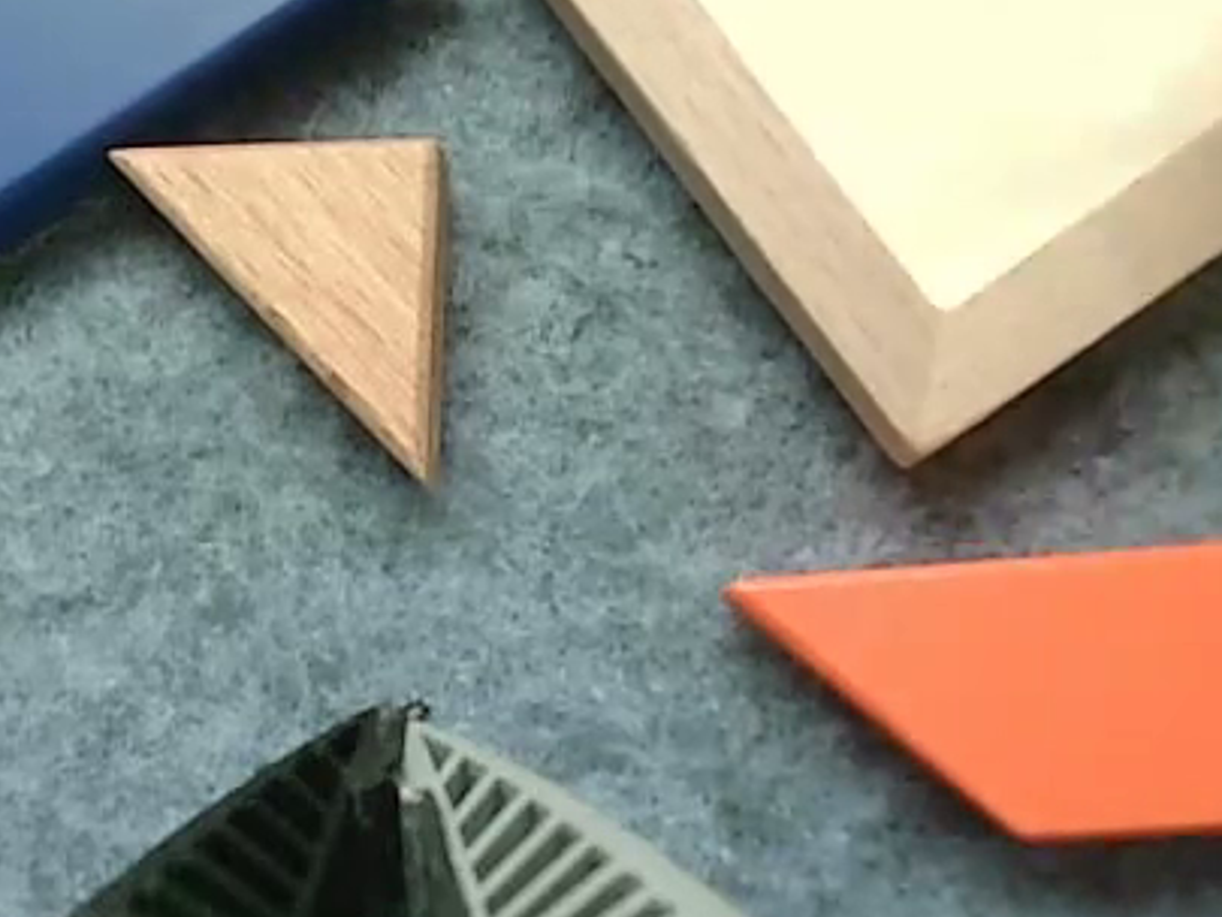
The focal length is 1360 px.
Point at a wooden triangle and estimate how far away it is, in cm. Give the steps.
Location: (318, 230)
Edge pixels: (268, 320), (442, 153)
Size in the image = √((442 − 268)² + (320 − 153)²) = 241 px
Physical size ≈ 2.4 cm
Depth = focal length × physical size ÷ size in the image = 1360 × 2.4 ÷ 241 = 13.5 cm
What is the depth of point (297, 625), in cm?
14.0
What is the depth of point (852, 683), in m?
0.123
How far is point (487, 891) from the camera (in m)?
0.102
